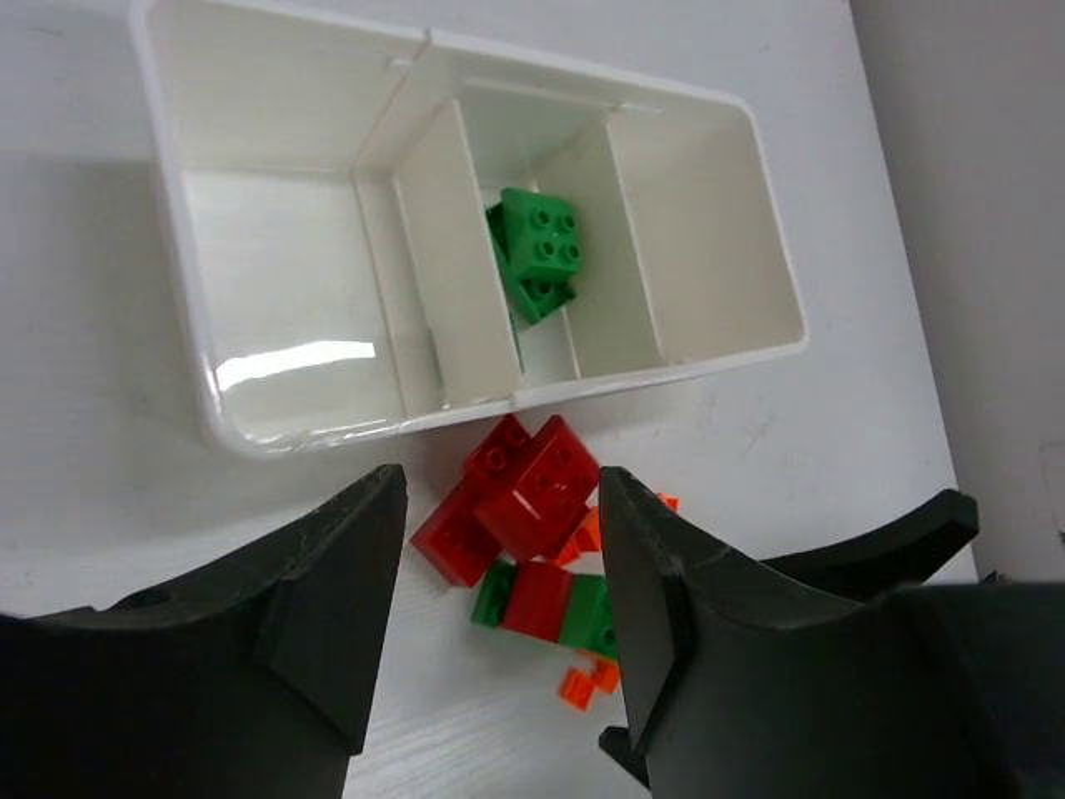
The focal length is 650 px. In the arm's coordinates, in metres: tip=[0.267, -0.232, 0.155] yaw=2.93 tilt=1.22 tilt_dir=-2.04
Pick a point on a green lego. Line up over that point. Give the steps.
Green lego: pixel (589, 616)
Going straight down, the gripper lands at: (315, 523)
Gap right in the image ≈ 0.098 m
Gap up in the image ≈ -0.038 m
Image right, in the arm's axes = (cos(yaw), sin(yaw)) = (cos(2.93), sin(2.93)) = (-0.978, 0.210)
Image up, in the arm's axes = (-sin(yaw), cos(yaw)) = (-0.210, -0.978)
Move = gap right × image right + gap up × image up = 0.098 × (-0.978, 0.210) + (-0.038) × (-0.210, -0.978) = (-0.088, 0.058) m
New position = tip + move = (0.267, -0.232) + (-0.088, 0.058) = (0.179, -0.174) m
Length of the move = √((-0.088)² + 0.058²) = 0.105 m
Lined up before the move (within 0.02 m)? 0.105 ≥ 0.02, so no
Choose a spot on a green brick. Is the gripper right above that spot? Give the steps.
Green brick: pixel (541, 248)
Going straight down, the gripper lands at: (315, 523)
Gap right in the image ≈ 0.087 m
Gap up in the image ≈ 0.132 m
Image right, in the arm's axes = (cos(yaw), sin(yaw)) = (cos(2.93), sin(2.93)) = (-0.978, 0.210)
Image up, in the arm's axes = (-sin(yaw), cos(yaw)) = (-0.210, -0.978)
Move = gap right × image right + gap up × image up = 0.087 × (-0.978, 0.210) + 0.132 × (-0.210, -0.978) = (-0.113, -0.111) m
New position = tip + move = (0.267, -0.232) + (-0.113, -0.111) = (0.154, -0.343) m
Length of the move = √((-0.113)² + (-0.111)²) = 0.158 m
Lined up (within 0.02 m)? 0.158 ≥ 0.02, so no
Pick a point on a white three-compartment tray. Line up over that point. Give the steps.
White three-compartment tray: pixel (338, 150)
Going straight down, the gripper lands at: (315, 523)
Gap right in the image ≈ -0.009 m (as if seen from straight overhead; perspective puts the point's pixel right of the landing spot)
Gap up in the image ≈ 0.162 m
Image right, in the arm's axes = (cos(yaw), sin(yaw)) = (cos(2.93), sin(2.93)) = (-0.978, 0.210)
Image up, in the arm's axes = (-sin(yaw), cos(yaw)) = (-0.210, -0.978)
Move = gap right × image right + gap up × image up = -0.009 × (-0.978, 0.210) + 0.162 × (-0.210, -0.978) = (-0.025, -0.160) m
New position = tip + move = (0.267, -0.232) + (-0.025, -0.160) = (0.242, -0.392) m
Length of the move = √((-0.025)² + (-0.160)²) = 0.162 m
Lined up before the move (within 0.02 m)? 0.162 ≥ 0.02, so no
